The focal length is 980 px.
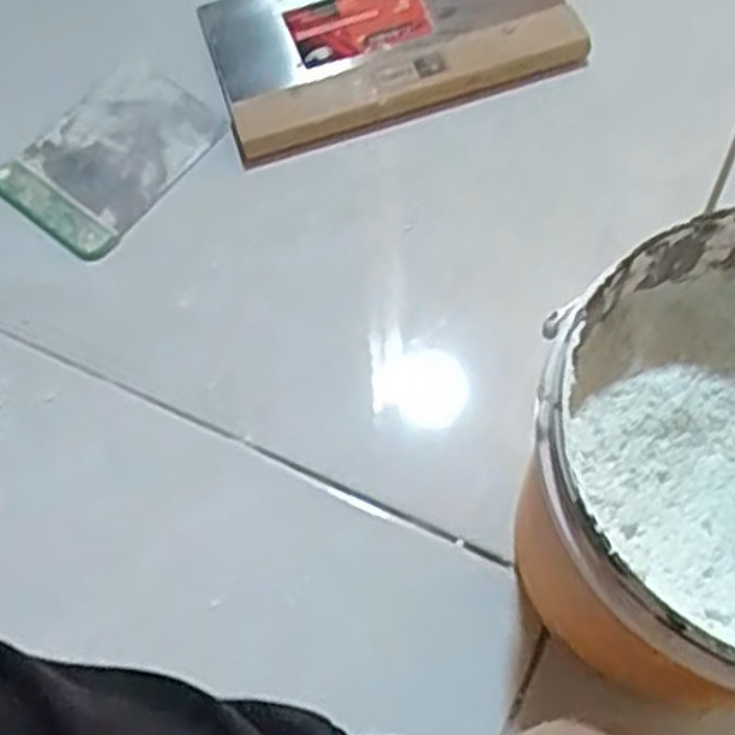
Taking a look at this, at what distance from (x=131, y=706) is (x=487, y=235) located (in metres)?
0.316

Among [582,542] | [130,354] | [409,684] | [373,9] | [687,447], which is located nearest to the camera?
[582,542]

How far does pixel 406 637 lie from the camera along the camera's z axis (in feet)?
1.438

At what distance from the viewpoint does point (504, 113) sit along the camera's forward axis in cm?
52.7

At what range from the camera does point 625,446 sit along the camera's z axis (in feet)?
1.150

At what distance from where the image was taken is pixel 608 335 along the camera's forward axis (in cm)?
35.1

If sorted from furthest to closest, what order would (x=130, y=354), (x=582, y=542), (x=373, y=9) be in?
(x=373, y=9) > (x=130, y=354) > (x=582, y=542)

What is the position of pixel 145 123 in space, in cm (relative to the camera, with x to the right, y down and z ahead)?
(-12.3, -13.5, 54.0)

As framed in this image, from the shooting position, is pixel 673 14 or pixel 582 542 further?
pixel 673 14

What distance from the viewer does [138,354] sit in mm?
493

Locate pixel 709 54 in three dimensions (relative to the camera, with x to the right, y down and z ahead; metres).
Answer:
(0.187, -0.171, 0.531)

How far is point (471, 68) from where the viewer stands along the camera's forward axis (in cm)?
52.8

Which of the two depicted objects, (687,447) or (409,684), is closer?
(687,447)

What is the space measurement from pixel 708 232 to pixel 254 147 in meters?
0.275

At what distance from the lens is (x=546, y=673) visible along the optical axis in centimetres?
42.5

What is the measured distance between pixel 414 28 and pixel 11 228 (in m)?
0.248

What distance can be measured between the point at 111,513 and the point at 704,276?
0.287 m

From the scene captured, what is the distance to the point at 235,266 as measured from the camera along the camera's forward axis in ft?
1.663

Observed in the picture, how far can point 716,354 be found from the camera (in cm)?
37.0

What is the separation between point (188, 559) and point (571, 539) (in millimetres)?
217

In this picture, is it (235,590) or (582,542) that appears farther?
(235,590)

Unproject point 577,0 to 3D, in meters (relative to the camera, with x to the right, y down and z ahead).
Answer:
(0.116, -0.202, 0.536)

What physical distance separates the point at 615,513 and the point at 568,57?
299mm
